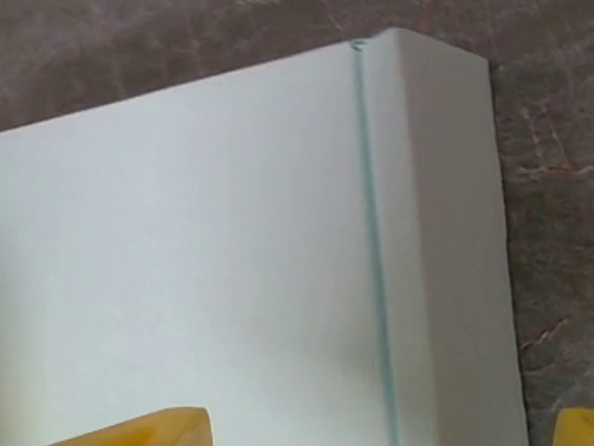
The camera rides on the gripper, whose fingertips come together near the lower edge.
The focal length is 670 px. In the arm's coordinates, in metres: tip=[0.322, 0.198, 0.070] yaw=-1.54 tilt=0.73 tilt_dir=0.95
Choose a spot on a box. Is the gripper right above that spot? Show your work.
Box: pixel (205, 297)
Going straight down, the gripper lands at: (449, 400)
Error right in the image ≈ -0.049 m
Error up in the image ≈ 0.013 m
Image right, in the arm's axes = (cos(yaw), sin(yaw)) = (cos(-1.54), sin(-1.54)) = (0.031, -1.000)
Image up, in the arm's axes = (-sin(yaw), cos(yaw)) = (1.000, 0.031)
Move = error right * image right + error up * image up = -0.049 * (0.031, -1.000) + 0.013 * (1.000, 0.031) = (0.011, 0.049) m
New position = tip + move = (0.322, 0.198) + (0.011, 0.049) = (0.333, 0.247) m
Length of the move = sqrt(0.011^2 + 0.049^2) = 0.050 m
Lined up (within 0.02 m)? 0.050 >= 0.02, so no
